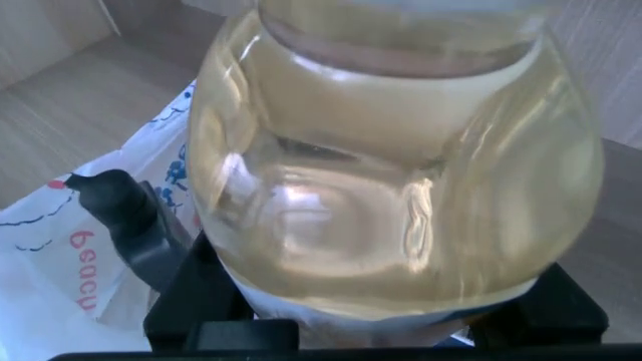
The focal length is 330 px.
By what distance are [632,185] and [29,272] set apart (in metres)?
0.564

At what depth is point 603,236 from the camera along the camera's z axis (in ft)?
1.036

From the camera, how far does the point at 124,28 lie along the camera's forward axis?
1.943 feet

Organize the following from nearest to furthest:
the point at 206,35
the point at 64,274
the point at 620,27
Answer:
the point at 64,274, the point at 620,27, the point at 206,35

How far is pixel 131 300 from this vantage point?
10.86 inches

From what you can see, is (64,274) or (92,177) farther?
(64,274)

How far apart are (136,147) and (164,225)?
0.344 feet

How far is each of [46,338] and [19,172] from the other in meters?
0.305

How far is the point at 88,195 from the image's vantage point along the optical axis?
0.654 feet

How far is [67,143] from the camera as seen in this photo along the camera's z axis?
1.387 feet

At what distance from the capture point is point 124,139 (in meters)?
0.424

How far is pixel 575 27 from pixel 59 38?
72.0cm

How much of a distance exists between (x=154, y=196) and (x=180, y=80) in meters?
0.340

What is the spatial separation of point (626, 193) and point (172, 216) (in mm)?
456

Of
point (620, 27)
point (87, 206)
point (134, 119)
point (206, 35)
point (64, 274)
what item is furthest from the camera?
point (206, 35)

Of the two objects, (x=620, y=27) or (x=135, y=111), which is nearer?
(x=620, y=27)

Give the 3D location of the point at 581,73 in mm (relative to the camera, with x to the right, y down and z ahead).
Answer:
(281, -114, 350)

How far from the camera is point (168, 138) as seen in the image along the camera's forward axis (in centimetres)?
30.5

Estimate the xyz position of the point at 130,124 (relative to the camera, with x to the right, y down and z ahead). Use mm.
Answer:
(-257, -75, 443)

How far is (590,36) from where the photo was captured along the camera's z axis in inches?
12.80

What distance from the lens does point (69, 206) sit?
0.254m

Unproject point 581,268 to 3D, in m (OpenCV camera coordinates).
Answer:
(0.237, 0.081, 0.295)

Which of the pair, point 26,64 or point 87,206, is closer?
point 87,206
